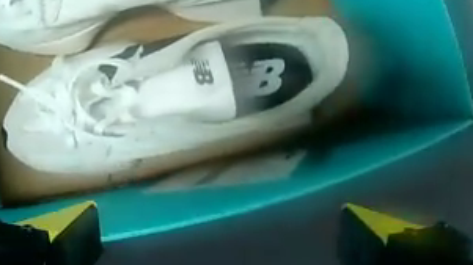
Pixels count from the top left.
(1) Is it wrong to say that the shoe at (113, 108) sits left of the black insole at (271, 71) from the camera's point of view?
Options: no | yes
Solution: no
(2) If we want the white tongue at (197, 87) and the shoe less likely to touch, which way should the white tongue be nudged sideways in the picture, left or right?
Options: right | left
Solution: right
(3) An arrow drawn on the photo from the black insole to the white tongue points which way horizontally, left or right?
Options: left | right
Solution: left
